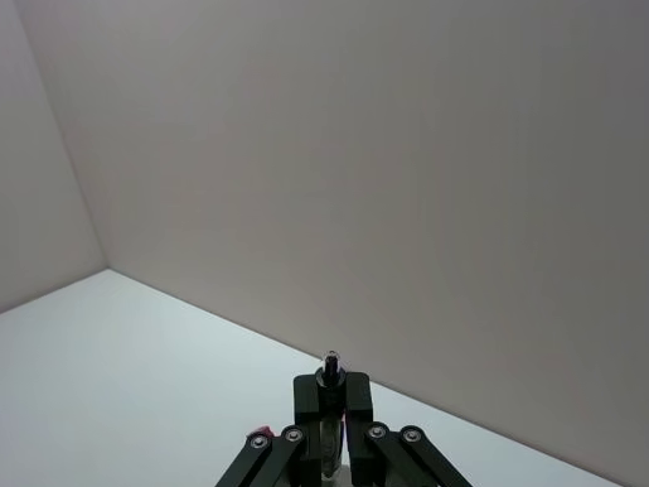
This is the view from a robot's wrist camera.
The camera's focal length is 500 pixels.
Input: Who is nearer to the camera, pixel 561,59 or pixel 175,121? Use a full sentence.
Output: From the camera's viewpoint, the closer of pixel 561,59 and pixel 175,121 is pixel 561,59.
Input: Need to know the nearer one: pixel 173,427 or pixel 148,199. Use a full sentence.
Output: Comparing pixel 173,427 and pixel 148,199, the smaller distance from the camera belongs to pixel 173,427.
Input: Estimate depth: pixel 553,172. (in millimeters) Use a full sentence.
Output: The z-distance from the camera to pixel 553,172 is 317 millimeters.
